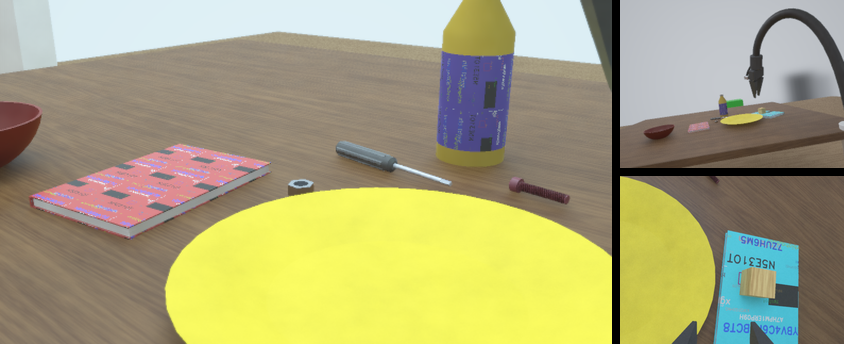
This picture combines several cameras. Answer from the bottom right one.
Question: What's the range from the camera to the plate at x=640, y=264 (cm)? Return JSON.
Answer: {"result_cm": 23}

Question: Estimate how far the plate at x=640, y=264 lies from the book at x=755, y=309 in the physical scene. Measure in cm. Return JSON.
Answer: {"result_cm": 18}

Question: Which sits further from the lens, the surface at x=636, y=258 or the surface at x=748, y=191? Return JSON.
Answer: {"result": "surface at x=748, y=191"}

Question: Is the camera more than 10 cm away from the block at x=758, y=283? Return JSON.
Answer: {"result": true}

